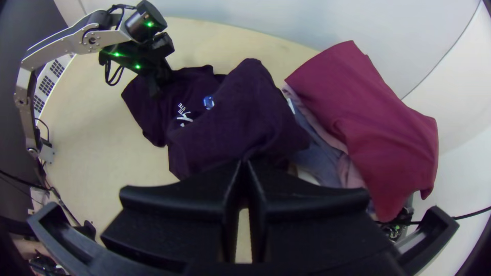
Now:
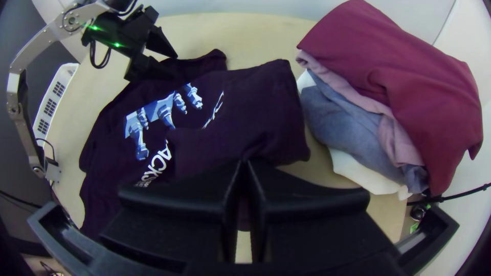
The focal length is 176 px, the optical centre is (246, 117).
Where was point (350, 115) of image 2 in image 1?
[317, 145]
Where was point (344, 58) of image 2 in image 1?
[320, 101]
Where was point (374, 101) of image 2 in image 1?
[337, 140]
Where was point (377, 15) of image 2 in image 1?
[362, 62]
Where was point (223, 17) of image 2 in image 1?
[225, 29]
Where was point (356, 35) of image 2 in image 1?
[335, 82]
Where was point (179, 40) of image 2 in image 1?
[182, 45]
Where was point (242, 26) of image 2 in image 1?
[241, 43]
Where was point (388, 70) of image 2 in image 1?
[351, 121]
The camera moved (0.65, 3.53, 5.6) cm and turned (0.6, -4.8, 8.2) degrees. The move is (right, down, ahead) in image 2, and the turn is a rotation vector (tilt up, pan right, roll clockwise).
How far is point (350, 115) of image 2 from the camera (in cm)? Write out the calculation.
Same point in image 1: (317, 145)
Lens distortion: too large to triangulate
Estimated depth ≈ 22.5 cm
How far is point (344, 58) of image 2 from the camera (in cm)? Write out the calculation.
Same point in image 1: (320, 101)
Lens distortion: too large to triangulate
Estimated depth ≈ 18.8 cm
